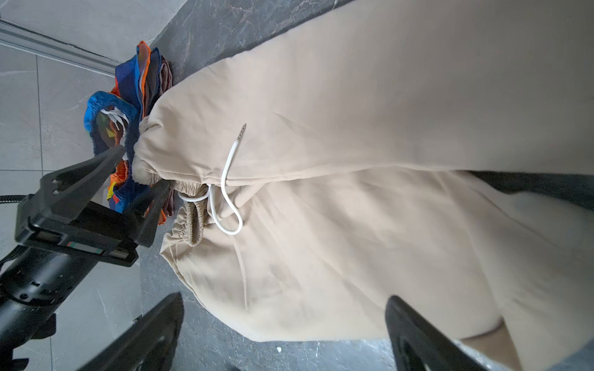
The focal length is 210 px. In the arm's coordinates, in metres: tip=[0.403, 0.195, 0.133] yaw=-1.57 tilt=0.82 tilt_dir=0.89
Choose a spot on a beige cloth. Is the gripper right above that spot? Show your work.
Beige cloth: at (401, 91)
Spot straight below the gripper: (362, 250)
Error right in the picture: about 0.029 m
Error up in the picture: about 0.119 m
Picture right, in the arm's axes = (cos(yaw), sin(yaw)) = (cos(-1.57), sin(-1.57)) = (0.001, -1.000)
Picture up, in the arm's axes = (-sin(yaw), cos(yaw)) = (1.000, 0.001)
Move = error right * picture right + error up * picture up = 0.029 * (0.001, -1.000) + 0.119 * (1.000, 0.001) = (0.119, -0.029) m
New position = tip + move = (0.403, 0.195) + (0.119, -0.029) = (0.522, 0.166) m
Length of the move = sqrt(0.119^2 + (-0.029)^2) = 0.122 m
Lined up (within 0.02 m)? 0.122 >= 0.02, so no
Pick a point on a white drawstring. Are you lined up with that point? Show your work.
White drawstring: at (209, 195)
Spot straight below the gripper: (362, 250)
Error right in the picture: about -0.199 m
Error up in the picture: about 0.040 m
Picture right, in the arm's axes = (cos(yaw), sin(yaw)) = (cos(-1.57), sin(-1.57)) = (0.001, -1.000)
Picture up, in the arm's axes = (-sin(yaw), cos(yaw)) = (1.000, 0.001)
Move = error right * picture right + error up * picture up = -0.199 * (0.001, -1.000) + 0.040 * (1.000, 0.001) = (0.040, 0.199) m
New position = tip + move = (0.403, 0.195) + (0.040, 0.199) = (0.443, 0.394) m
Length of the move = sqrt(0.040^2 + 0.199^2) = 0.203 m
Lined up (within 0.02 m)? 0.203 >= 0.02, so no
